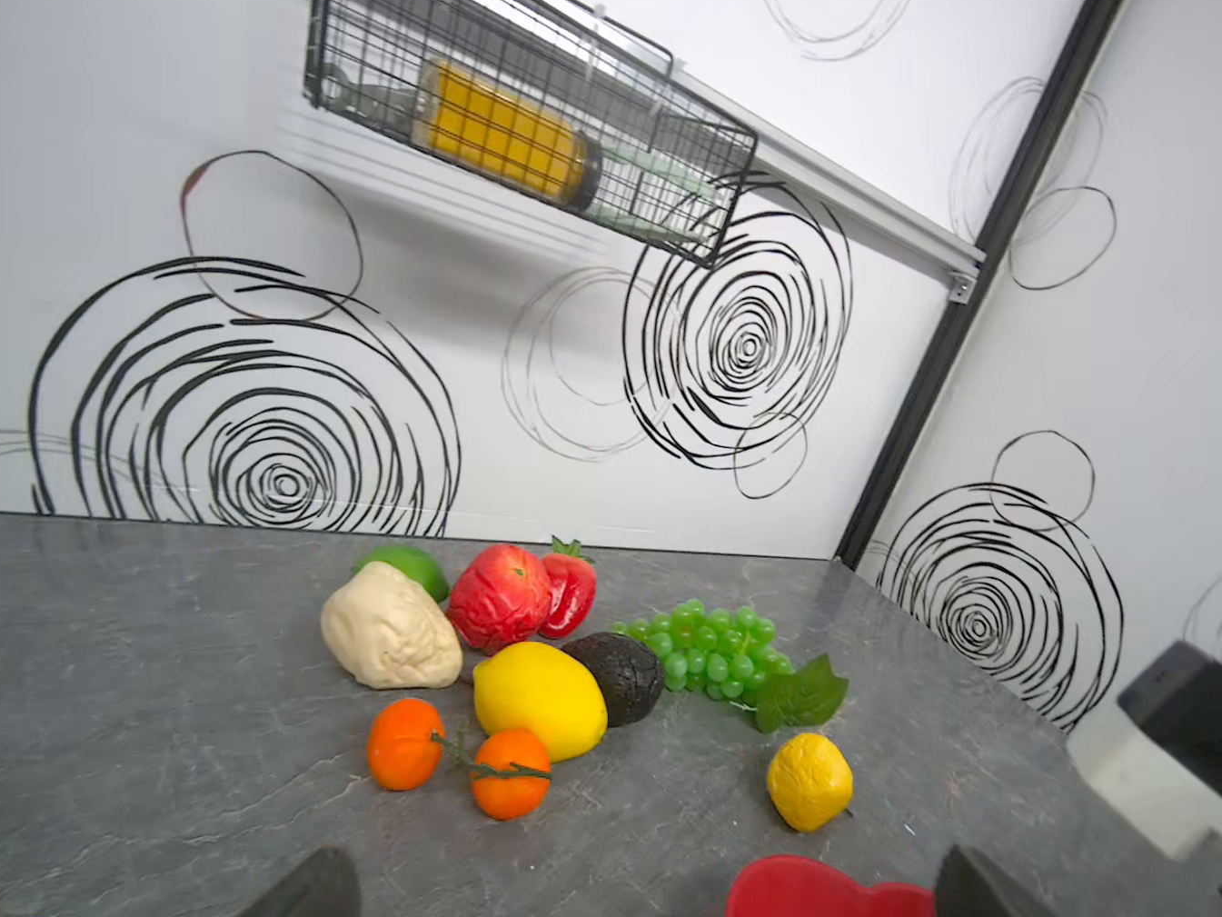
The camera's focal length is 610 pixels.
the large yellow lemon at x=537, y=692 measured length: 9 cm.
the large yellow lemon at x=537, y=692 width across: 5 cm.
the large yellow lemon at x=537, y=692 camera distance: 36 cm.
